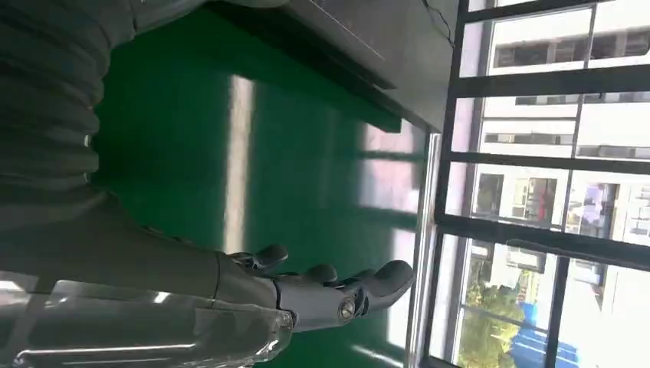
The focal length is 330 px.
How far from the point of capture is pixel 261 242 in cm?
37.3
